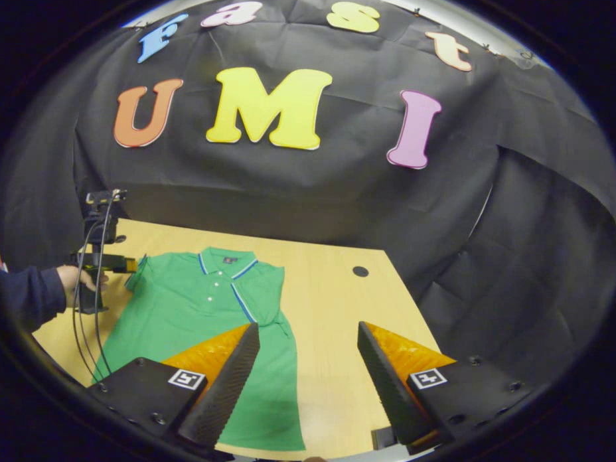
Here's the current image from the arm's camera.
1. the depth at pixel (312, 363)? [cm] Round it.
Around 33 centimeters
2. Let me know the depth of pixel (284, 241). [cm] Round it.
Around 74 centimeters
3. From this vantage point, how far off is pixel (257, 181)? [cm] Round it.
Around 63 centimeters
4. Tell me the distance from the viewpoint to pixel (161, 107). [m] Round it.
Around 0.45 meters
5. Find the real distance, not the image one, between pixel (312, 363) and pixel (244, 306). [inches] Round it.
Around 8 inches
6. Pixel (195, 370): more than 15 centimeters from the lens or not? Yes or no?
No
